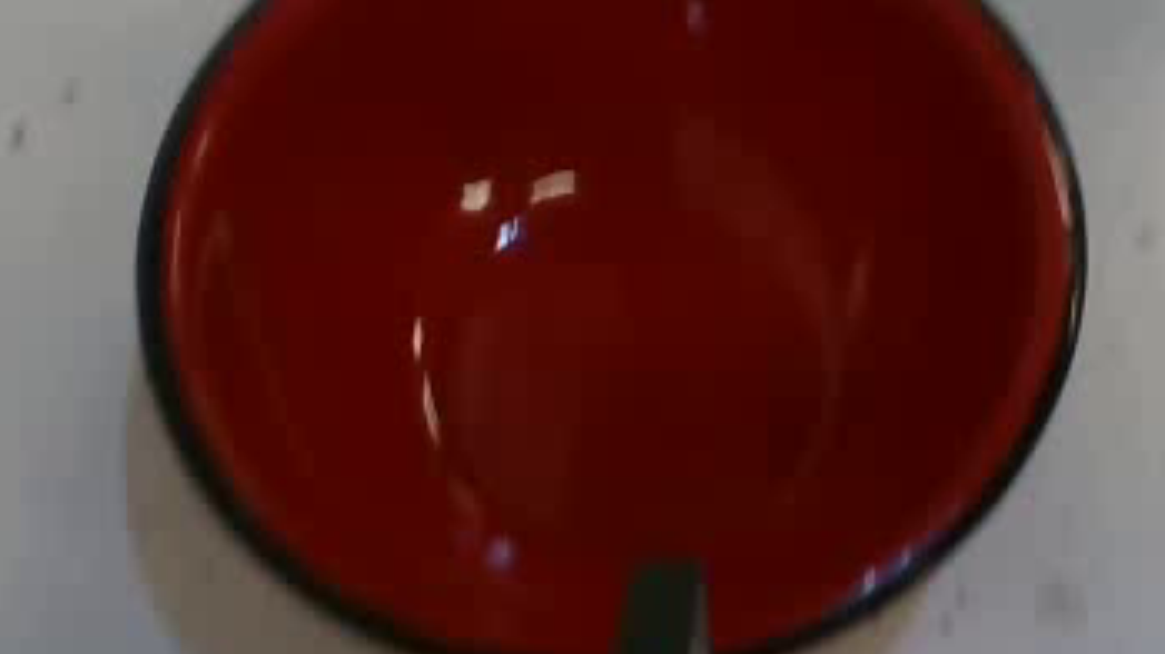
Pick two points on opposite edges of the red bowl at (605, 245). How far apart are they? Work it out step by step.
Real span ≈ 15.5 cm
Opposite edges: (141, 265), (1079, 265)
Span in pixels = 1079 − 141 = 938 px
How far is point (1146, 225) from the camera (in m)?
0.40
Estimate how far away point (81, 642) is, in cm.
36.4
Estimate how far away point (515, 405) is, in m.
0.39
